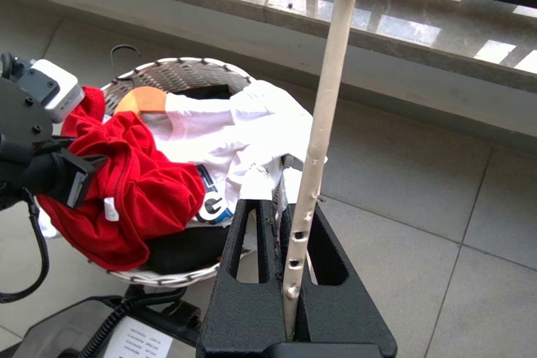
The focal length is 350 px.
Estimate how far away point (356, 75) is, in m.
0.70
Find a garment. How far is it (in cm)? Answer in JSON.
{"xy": [153, 185], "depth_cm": 43.3}
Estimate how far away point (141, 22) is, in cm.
84.8
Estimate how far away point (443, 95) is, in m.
0.66
